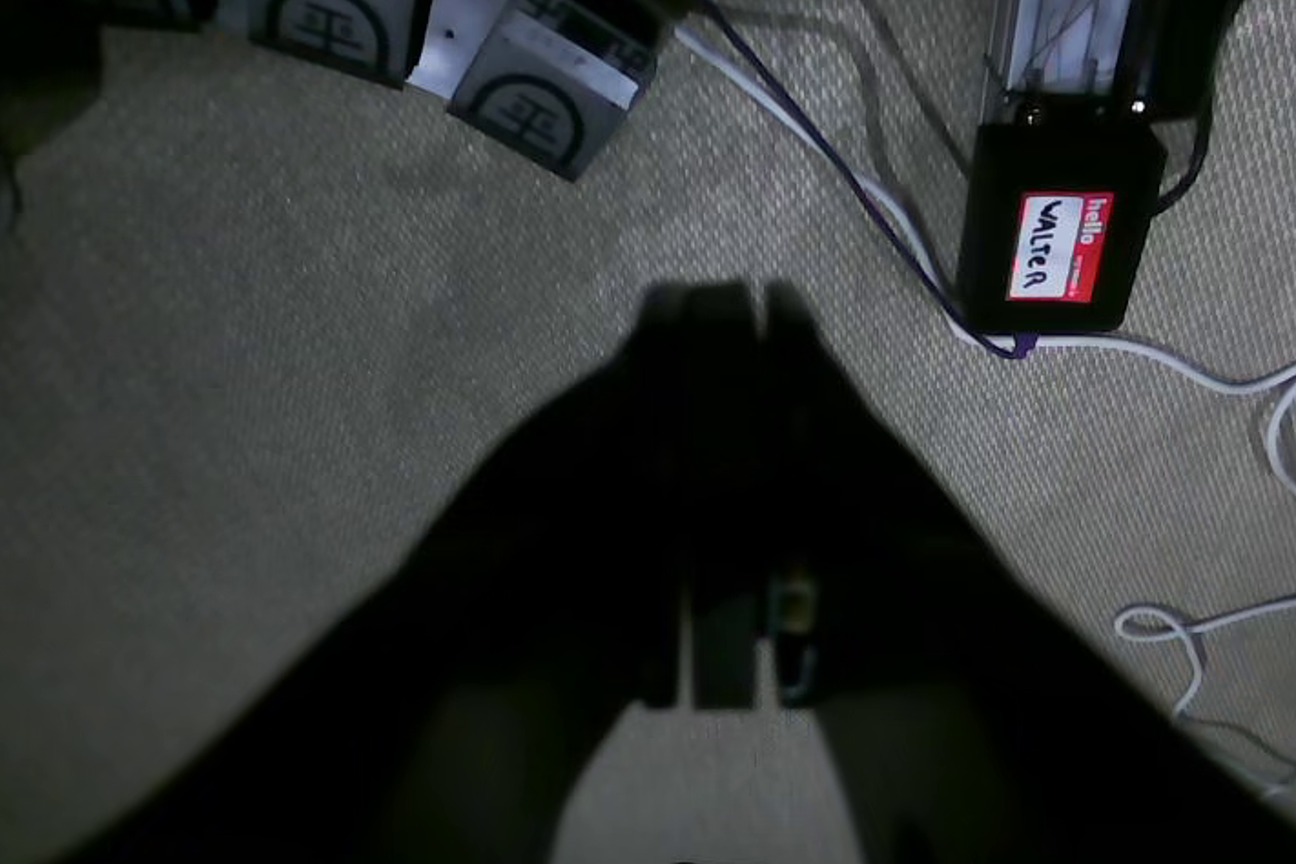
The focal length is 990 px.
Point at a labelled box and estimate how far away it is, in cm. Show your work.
Position in the image: (1056, 237)
Edge pixels: (1046, 334), (1076, 101)
Size in pixels = sqrt((1076 - 1046)^2 + (334 - 101)^2) = 235 px
Physical size: about 12.1 cm
Depth = focal length * physical size / size in pixels = 990 * 12.1 / 235 = 51.0 cm
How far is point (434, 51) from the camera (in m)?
0.489
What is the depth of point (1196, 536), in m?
0.673
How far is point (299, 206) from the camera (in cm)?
53.9
